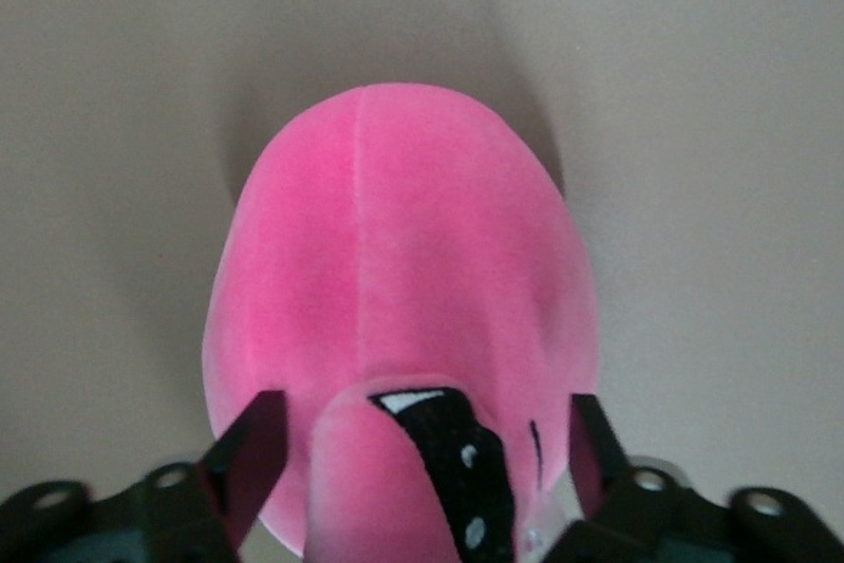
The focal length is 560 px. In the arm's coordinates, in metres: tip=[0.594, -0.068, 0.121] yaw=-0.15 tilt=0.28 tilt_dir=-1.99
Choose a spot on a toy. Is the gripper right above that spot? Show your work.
Toy: at (432, 450)
Spot straight below the gripper: (460, 265)
Offset right in the picture ≈ 0.006 m (as if seen from straight overhead; perspective puts the point's pixel left of the landing spot)
Offset up in the picture ≈ 0.023 m (as if seen from straight overhead; perspective puts the point's pixel below the landing spot)
Picture right, in the arm's axes = (cos(yaw), sin(yaw)) = (cos(-0.15), sin(-0.15)) = (0.989, -0.149)
Picture up, in the arm's axes = (-sin(yaw), cos(yaw)) = (0.149, 0.989)
Move = offset right × picture right + offset up × picture up = 0.006 × (0.989, -0.149) + 0.023 × (0.149, 0.989) = (0.009, 0.022) m
Target = tip + move = (0.594, -0.068) + (0.009, 0.022) = (0.603, -0.046) m
Distance to move = √(0.009² + 0.022²) = 0.024 m
Lined up (within 0.02 m)? 0.024 ≥ 0.02, so no
